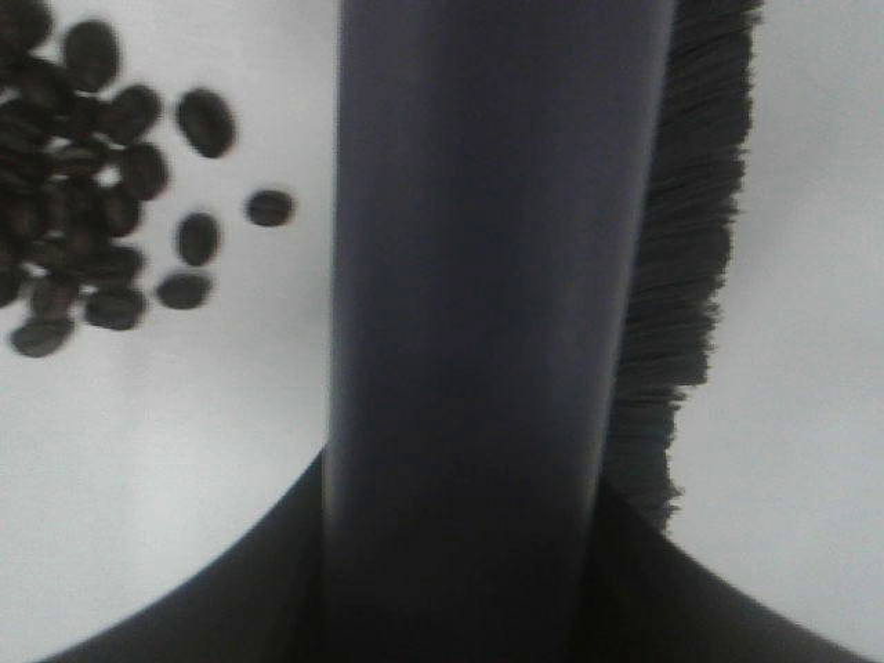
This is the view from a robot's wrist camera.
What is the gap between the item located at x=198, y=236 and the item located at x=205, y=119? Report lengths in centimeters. 1
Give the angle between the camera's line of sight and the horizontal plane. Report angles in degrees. 65
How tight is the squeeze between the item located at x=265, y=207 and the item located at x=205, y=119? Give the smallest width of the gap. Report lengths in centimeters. 1
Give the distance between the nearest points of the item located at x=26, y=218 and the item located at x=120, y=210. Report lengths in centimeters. 1
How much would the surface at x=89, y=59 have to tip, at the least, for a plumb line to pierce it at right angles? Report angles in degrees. 6
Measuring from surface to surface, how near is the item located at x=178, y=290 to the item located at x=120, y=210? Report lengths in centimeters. 1
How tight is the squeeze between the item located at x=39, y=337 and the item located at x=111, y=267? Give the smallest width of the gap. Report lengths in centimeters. 1
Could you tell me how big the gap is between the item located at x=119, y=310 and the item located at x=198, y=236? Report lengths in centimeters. 1
